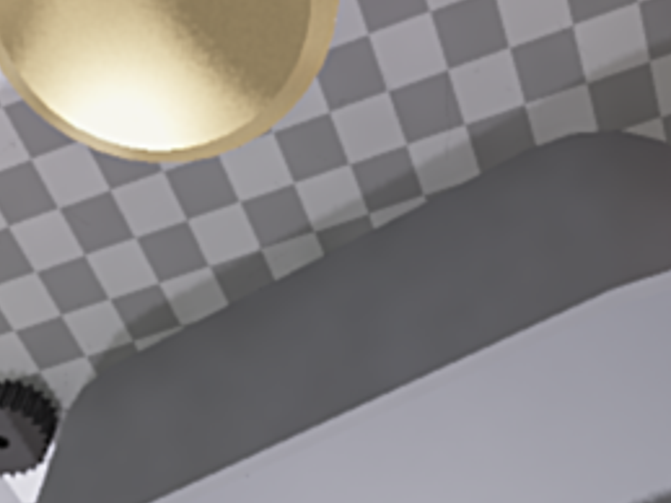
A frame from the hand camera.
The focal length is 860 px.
Please determine whether the gear near <6, 429> is closer to the camera than point <519, 245>. (Y/N)
N

Please determine whether point <281, 29> is closer to the camera than the bin near <534, 434>. (Y/N)
Y

Estimate the camera's range to point <55, 141>. Report lengths in centimeters. Digits only.
26.8

Tell me how far into the scene point <76, 302> sits, measured from the camera. Report lengths in centimeters. Digits only.
29.8

How long would a straight line from the bin near <534, 434> to the gear near <6, 429> be in centimeters? Digits only.
19.4

Please determine how far apart point <281, 29> and point <519, 245> are. Report lengths in centimeters. Digits only.
13.5

